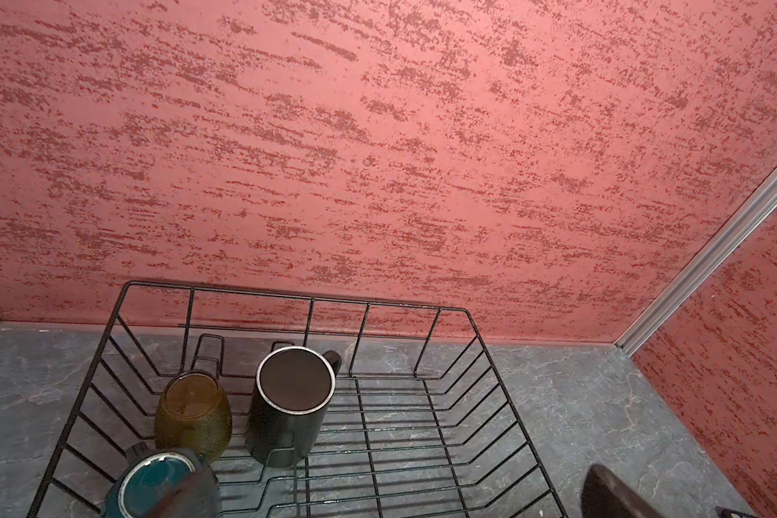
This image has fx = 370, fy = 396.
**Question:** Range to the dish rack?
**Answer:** approximately 17.7 in

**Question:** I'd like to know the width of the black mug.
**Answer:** approximately 2.8 in

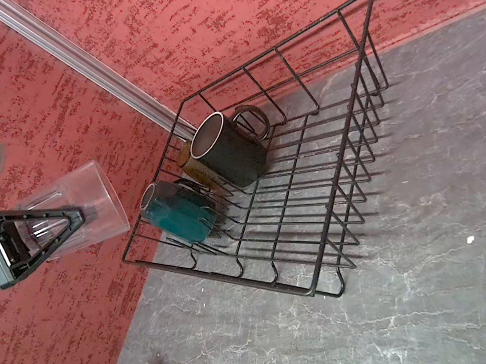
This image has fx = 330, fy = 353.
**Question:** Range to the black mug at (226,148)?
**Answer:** approximately 20.1 in

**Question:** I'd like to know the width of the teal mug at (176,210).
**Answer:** approximately 3.4 in

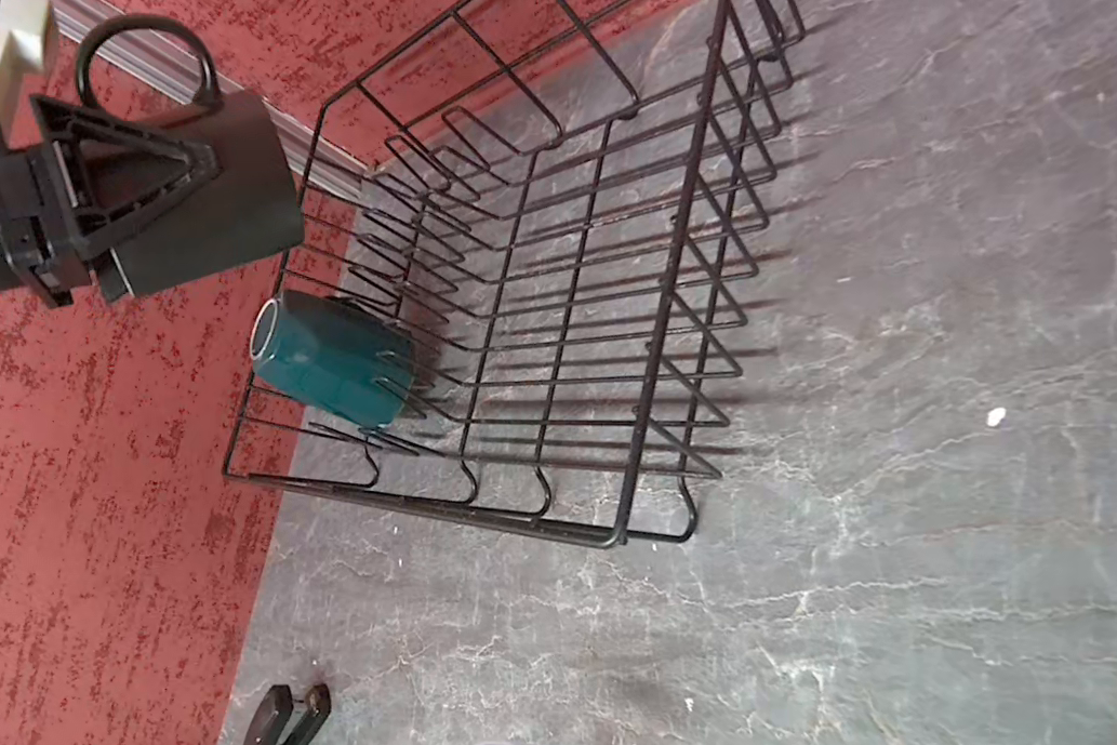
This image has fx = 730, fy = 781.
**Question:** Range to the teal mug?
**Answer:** approximately 21.8 in

